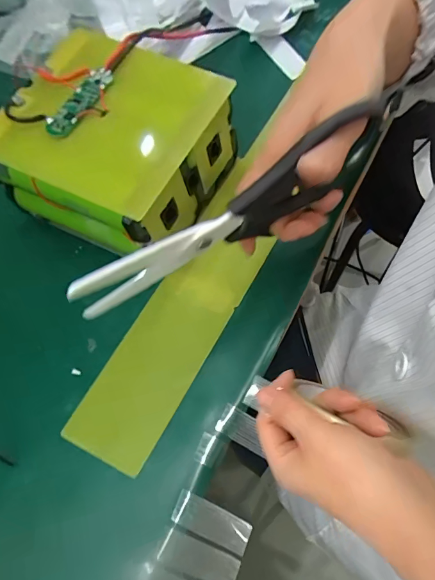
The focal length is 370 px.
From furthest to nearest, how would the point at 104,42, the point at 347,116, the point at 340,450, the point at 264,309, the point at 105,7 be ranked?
the point at 105,7, the point at 104,42, the point at 264,309, the point at 347,116, the point at 340,450

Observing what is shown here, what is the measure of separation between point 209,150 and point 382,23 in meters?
0.141

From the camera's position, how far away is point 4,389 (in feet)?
0.971

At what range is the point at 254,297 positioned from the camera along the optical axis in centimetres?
29.2

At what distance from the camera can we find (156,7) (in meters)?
0.480

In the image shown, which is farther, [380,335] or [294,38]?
[294,38]

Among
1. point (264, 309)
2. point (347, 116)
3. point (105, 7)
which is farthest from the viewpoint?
point (105, 7)

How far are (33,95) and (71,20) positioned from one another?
0.568 ft

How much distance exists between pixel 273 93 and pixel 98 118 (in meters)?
0.234

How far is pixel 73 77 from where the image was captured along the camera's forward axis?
1.031 ft

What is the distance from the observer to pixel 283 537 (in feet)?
2.619

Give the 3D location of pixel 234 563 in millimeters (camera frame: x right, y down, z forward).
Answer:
(11, 177, 208)

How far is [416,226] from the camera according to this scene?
265 millimetres

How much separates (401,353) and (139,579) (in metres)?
0.258

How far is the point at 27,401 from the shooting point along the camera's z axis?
29.0 cm

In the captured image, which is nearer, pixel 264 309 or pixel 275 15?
pixel 264 309

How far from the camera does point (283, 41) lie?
0.435 m

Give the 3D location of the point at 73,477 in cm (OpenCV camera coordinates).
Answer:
(-10.9, 14.8, 27.9)

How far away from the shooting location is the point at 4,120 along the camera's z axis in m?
0.299

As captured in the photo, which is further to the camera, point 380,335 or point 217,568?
point 380,335

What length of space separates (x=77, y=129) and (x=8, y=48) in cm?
23.2

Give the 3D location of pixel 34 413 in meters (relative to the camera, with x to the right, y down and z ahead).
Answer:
(-0.134, 0.097, 0.285)

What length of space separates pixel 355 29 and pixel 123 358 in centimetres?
24.8
